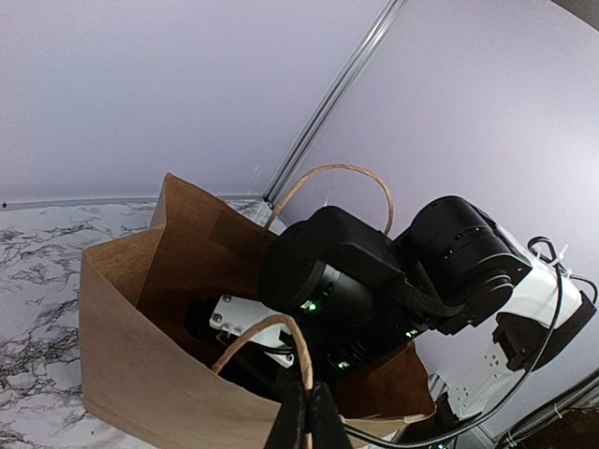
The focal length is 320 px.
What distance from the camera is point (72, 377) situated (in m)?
0.308

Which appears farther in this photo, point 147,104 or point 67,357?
point 147,104

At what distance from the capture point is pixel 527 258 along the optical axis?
0.625ft

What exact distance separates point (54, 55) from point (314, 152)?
72.3cm

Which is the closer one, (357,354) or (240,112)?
(357,354)

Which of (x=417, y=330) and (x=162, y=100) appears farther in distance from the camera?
(x=162, y=100)

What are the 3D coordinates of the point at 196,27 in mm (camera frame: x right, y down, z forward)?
(-202, -375, 478)

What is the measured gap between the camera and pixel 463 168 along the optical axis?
0.669 m

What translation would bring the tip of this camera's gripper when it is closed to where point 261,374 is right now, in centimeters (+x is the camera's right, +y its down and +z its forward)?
(-3.4, 5.6, 13.0)

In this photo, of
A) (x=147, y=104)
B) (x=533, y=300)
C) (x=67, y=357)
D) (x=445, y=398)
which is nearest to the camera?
(x=533, y=300)

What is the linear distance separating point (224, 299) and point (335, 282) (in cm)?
12.2

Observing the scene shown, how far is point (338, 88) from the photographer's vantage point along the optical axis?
83.2 cm

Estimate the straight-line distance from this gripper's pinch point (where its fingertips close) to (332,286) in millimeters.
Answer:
81

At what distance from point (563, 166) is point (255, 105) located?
0.731 m

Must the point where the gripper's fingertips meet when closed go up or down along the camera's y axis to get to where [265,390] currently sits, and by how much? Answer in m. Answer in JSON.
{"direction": "down", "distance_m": 0.067}

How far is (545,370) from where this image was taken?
21.71 inches

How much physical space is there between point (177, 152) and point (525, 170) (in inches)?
31.04

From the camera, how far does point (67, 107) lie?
418 mm

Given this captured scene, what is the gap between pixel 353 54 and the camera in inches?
30.85

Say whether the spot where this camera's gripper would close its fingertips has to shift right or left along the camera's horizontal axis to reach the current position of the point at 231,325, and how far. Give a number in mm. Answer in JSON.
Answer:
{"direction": "left", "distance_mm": 59}

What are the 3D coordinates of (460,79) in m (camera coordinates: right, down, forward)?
(0.375, -0.368, 0.646)

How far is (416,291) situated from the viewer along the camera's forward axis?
0.175 meters

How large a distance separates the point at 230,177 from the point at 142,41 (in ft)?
1.516

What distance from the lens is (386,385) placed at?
0.272 metres

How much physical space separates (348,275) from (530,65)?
73.3 centimetres

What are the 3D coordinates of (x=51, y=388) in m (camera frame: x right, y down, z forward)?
(-0.324, 0.201, 0.277)

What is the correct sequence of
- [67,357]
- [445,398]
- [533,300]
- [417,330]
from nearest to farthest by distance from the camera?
[417,330]
[533,300]
[67,357]
[445,398]
